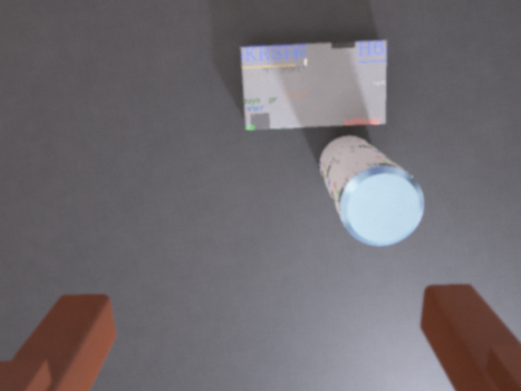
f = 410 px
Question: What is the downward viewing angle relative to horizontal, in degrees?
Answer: 73

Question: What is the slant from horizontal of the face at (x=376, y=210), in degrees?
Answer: 0

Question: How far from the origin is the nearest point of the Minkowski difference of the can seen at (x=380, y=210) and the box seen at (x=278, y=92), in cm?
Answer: 1.3

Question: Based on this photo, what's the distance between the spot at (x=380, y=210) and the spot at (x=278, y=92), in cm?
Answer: 14.2

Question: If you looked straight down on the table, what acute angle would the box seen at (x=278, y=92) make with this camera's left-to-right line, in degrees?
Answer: 3

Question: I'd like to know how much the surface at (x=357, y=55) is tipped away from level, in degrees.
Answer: 0

